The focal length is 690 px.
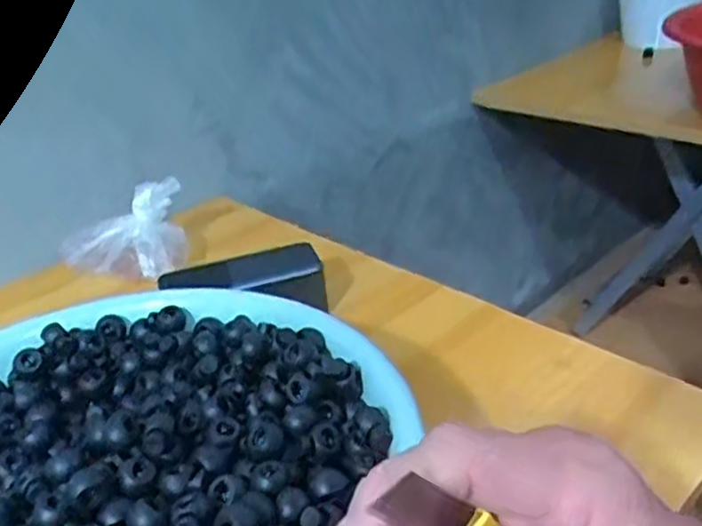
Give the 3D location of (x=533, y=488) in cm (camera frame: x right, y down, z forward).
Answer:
(4.3, 5.3, 16.4)

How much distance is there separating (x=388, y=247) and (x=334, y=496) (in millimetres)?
824

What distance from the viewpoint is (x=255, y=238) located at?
0.649 metres

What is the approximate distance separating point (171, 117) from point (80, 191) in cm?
12.1

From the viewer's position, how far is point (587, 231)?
1040 millimetres

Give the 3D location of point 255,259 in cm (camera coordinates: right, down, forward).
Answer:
(-7.2, -0.2, 52.1)

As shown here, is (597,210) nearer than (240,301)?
No

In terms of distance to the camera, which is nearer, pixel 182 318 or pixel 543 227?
pixel 182 318

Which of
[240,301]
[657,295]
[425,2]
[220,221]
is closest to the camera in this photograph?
[240,301]

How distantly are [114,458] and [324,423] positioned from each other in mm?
94

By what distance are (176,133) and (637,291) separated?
818mm

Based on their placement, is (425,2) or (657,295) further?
(657,295)

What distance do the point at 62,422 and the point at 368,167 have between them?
2.077ft

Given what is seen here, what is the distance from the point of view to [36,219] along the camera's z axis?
71.5 cm

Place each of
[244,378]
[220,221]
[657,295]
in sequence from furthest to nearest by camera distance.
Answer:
[657,295] → [220,221] → [244,378]

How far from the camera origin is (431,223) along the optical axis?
1059 mm

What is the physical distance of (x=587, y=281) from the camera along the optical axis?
1162 mm

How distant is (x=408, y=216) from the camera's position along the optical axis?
105.2 cm

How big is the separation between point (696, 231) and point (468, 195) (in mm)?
311

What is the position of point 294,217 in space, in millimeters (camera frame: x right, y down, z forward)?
(-66, -54, 817)

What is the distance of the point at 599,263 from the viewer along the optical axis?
1.113 m

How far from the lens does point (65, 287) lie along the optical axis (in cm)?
61.7

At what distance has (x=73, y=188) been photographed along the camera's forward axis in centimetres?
71.2
